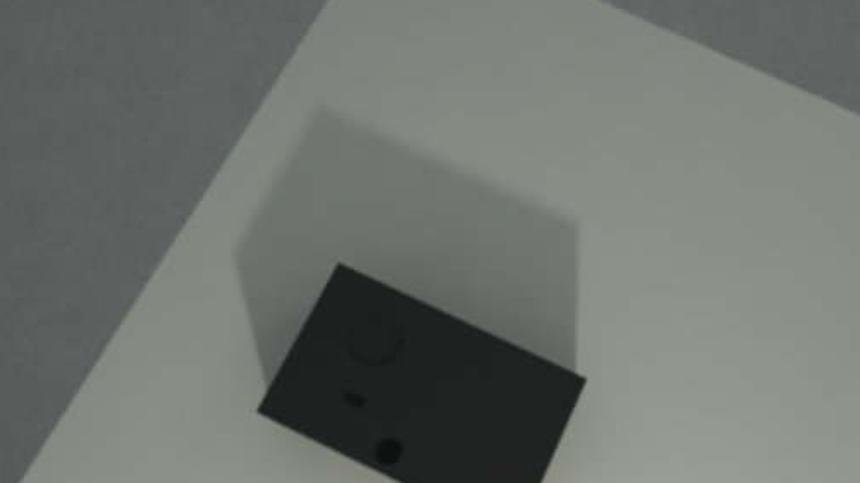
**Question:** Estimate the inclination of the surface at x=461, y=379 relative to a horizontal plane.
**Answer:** 0 degrees

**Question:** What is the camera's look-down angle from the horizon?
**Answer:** 71 degrees

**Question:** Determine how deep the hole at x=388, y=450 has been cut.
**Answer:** 1.5 centimetres

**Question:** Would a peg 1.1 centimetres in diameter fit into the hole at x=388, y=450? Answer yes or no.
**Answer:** yes

